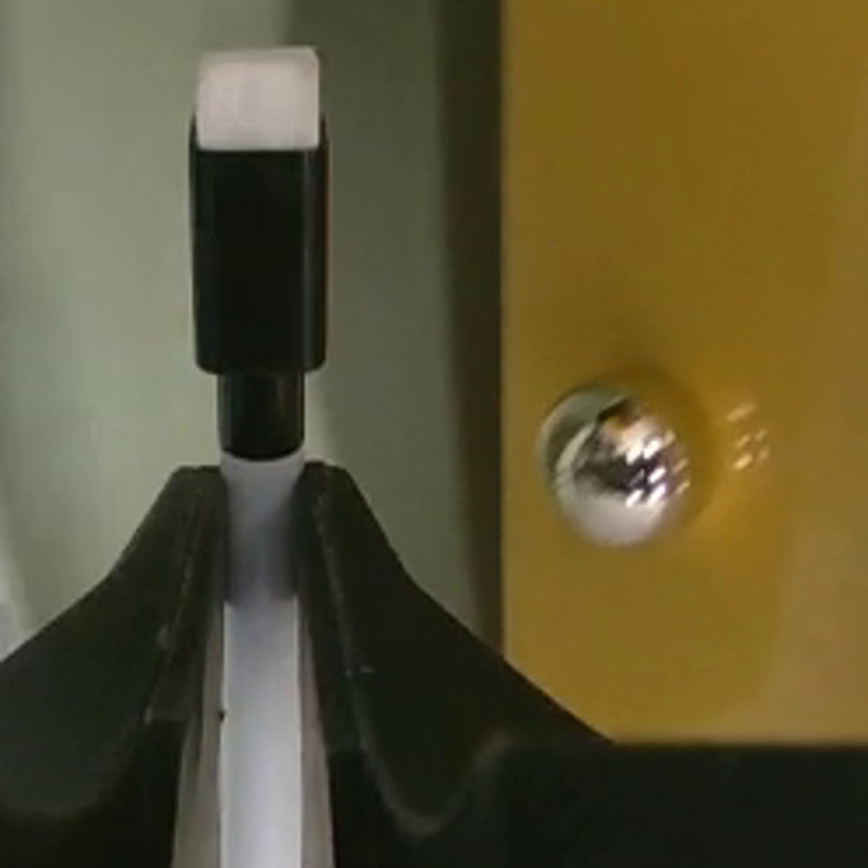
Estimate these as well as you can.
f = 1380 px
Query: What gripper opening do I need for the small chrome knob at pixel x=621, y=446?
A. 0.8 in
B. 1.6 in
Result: A
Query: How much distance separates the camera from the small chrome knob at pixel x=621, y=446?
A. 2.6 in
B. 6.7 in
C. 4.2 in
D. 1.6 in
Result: B
